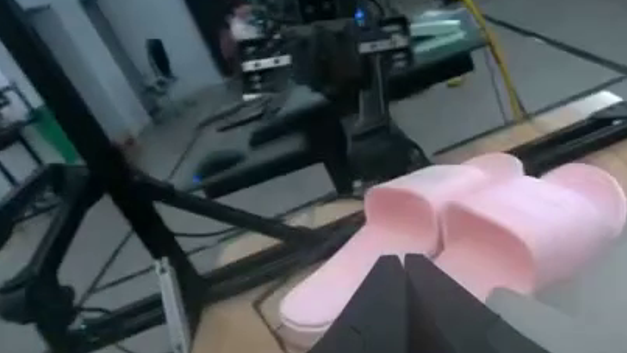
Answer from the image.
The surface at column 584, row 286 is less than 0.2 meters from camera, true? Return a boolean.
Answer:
false
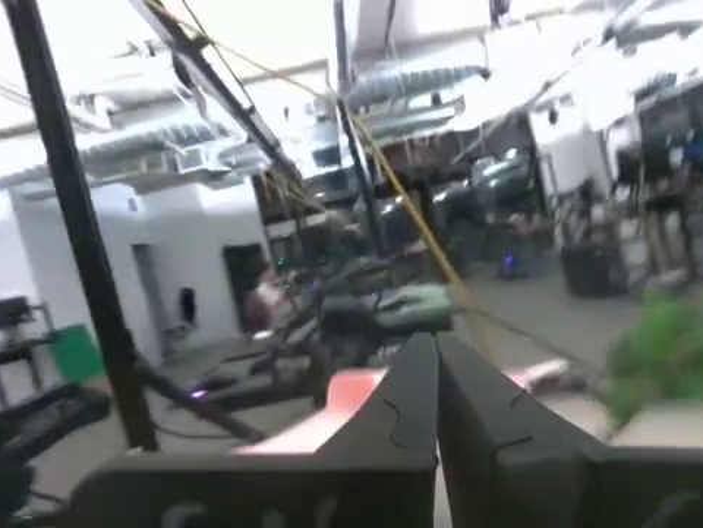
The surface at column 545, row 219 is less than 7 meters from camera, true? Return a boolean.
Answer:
true
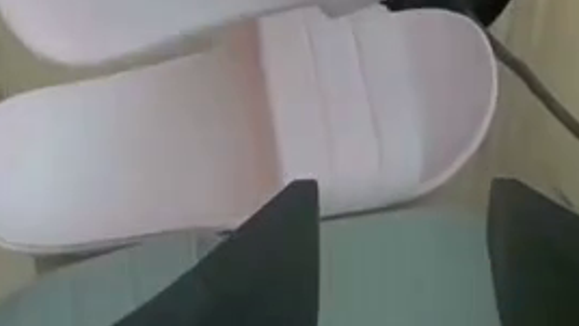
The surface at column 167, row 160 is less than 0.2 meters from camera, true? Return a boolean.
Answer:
false
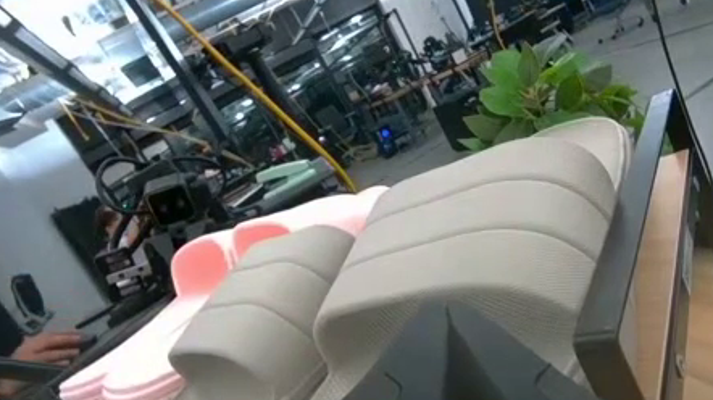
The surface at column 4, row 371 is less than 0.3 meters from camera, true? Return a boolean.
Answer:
false
